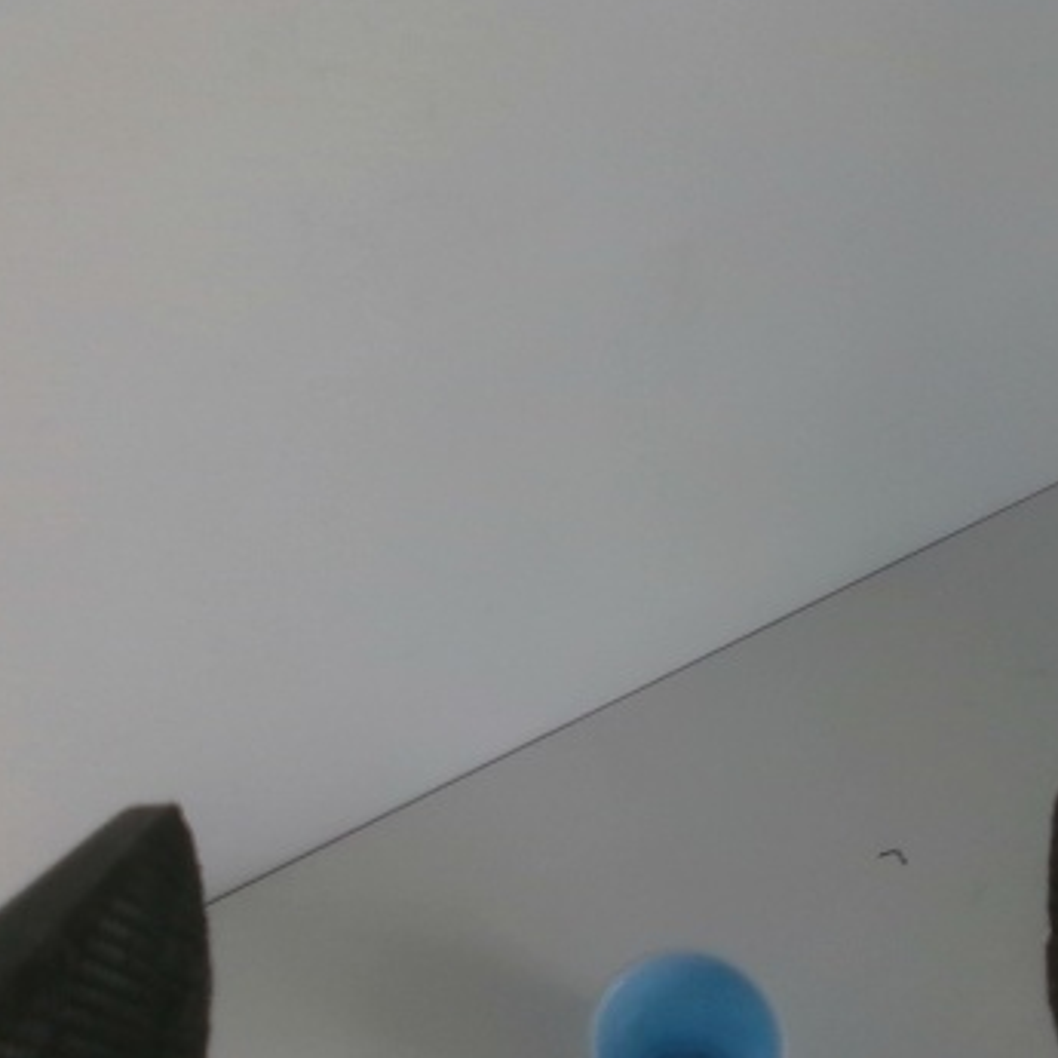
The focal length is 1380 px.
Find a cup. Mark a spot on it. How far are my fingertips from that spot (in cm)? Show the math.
Where the fingertips would meet: pixel (653, 874), depth ~ 11.9 cm
Cup: pixel (688, 1025), depth ~ 52.6 cm
Forward = object depth - fingertip depth = 52.6 - 11.9 = 40.7 cm
Right of the fingertips ~ 2.6 cm
Down from the fingertips ~ 15.5 cm
Straight-line distance = sqrt(forward**2 + right**2 + down**2) = sqrt(40.7**2 + 2.6**2 + 15.5**2) = 43.6 cm
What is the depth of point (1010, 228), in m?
0.586
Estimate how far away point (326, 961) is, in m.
0.617
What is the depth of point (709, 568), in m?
0.654
